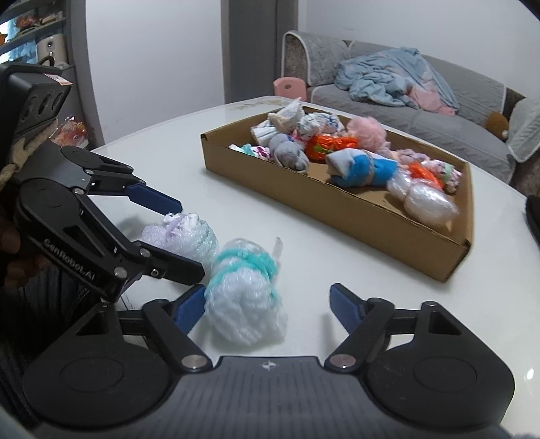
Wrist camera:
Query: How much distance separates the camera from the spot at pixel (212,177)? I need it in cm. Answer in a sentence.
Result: From the viewpoint of this photo, the spot at pixel (212,177) is 30.6cm away.
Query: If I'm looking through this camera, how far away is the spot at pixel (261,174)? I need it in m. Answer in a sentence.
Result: The estimated depth of the spot at pixel (261,174) from the camera is 0.253m.
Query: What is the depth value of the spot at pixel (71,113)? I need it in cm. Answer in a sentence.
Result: Along the camera's viewing axis, the spot at pixel (71,113) is 114.0cm out.
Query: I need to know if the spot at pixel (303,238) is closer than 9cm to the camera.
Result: no
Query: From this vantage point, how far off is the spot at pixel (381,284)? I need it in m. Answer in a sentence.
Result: The spot at pixel (381,284) appears at a camera distance of 0.180m.
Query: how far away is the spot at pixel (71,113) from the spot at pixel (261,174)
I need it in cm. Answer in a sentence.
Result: As the crow flies, the spot at pixel (261,174) to the spot at pixel (71,113) is 173.0cm.
